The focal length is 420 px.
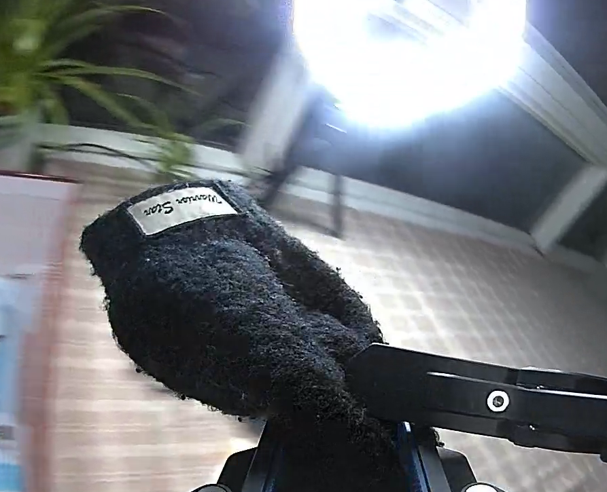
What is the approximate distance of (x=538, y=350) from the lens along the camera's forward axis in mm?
661

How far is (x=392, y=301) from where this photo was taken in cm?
57.4

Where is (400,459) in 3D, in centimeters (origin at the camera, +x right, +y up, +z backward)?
(2.4, -5.4, -9.5)

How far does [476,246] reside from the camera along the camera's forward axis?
0.892 meters

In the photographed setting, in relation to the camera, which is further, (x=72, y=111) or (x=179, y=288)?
(x=72, y=111)

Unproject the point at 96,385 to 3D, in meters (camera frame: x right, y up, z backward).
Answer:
(-0.175, -0.107, -0.303)

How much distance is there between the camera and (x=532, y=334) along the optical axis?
69.9 centimetres

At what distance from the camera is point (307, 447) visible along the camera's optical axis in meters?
0.094

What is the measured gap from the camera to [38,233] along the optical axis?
1.109 feet

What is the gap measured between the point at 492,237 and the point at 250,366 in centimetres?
102.0

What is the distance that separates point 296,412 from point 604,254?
1876 millimetres

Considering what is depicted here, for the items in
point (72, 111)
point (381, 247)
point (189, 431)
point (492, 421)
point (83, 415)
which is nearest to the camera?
point (492, 421)

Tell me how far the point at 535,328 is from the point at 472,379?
77.7 cm

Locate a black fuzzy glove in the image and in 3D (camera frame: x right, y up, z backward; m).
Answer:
(236, 313), at (-0.019, -0.018, -0.114)

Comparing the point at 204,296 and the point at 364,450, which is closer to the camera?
the point at 364,450

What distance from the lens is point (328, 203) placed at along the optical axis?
28.29 inches

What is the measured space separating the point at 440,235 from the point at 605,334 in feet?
1.997

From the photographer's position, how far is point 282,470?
0.088m
